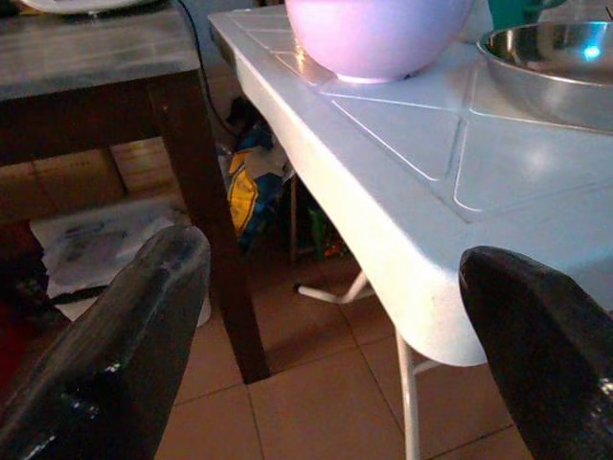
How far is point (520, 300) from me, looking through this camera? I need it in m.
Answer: 0.076 m
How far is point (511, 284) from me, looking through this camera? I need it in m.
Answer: 0.080 m
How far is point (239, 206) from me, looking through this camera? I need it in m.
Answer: 0.904 m
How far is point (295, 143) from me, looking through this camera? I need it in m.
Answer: 0.271 m
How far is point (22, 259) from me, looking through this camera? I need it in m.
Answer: 1.025 m
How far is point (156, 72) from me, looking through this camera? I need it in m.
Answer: 0.443 m
